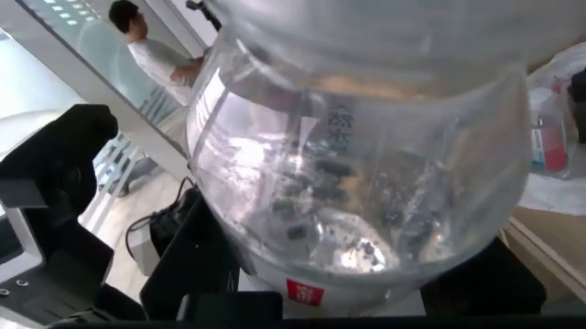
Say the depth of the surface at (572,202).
~17.9 inches.
